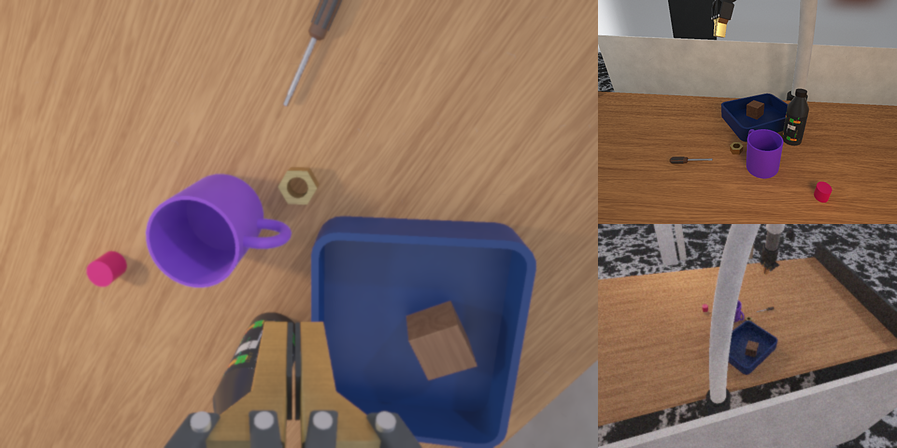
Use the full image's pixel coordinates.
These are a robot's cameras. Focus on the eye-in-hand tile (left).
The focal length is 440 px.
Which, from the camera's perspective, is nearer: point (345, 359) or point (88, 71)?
point (88, 71)

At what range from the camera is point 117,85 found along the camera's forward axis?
428 millimetres

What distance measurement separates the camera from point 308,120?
0.407 meters

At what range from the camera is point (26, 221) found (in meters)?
0.499

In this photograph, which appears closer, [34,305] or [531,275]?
[531,275]

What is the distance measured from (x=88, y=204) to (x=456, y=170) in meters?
0.379

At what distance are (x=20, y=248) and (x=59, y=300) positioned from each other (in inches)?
2.92

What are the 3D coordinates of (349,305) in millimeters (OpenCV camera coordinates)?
(53, 85, 459)

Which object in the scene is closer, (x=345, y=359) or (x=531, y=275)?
(x=531, y=275)

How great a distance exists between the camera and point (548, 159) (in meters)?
0.382

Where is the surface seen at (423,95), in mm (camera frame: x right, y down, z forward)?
(108, -112, 383)

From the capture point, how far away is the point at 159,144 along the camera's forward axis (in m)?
0.441

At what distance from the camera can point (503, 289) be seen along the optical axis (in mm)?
424

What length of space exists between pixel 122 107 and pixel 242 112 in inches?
4.81

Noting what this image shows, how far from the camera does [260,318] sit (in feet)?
1.552

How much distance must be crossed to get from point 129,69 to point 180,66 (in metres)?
0.052

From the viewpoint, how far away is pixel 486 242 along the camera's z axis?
36.8 cm
